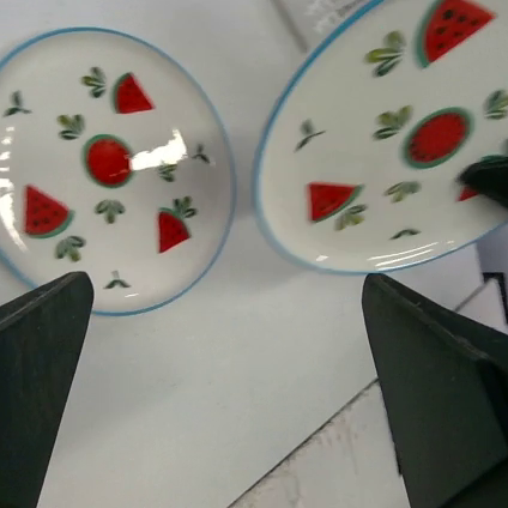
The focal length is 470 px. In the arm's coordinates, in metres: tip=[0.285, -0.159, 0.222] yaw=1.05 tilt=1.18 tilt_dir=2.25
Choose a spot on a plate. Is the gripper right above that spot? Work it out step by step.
Plate: at (98, 161)
Where the gripper would land: (26, 290)
Offset right in the image ≈ 0.041 m
Offset up in the image ≈ 0.093 m
Image right, in the arm's axes = (cos(yaw), sin(yaw)) = (cos(1.05), sin(1.05)) = (0.498, 0.867)
Image up, in the arm's axes = (-sin(yaw), cos(yaw)) = (-0.867, 0.498)
Move = offset right × image right + offset up × image up = 0.041 × (0.498, 0.867) + 0.093 × (-0.867, 0.498) = (-0.060, 0.082) m
Goal = tip + move = (0.285, -0.159) + (-0.060, 0.082) = (0.225, -0.077) m
Distance to move = √((-0.060)² + 0.082²) = 0.102 m
Lined up (within 0.02 m)? 0.102 ≥ 0.02, so no
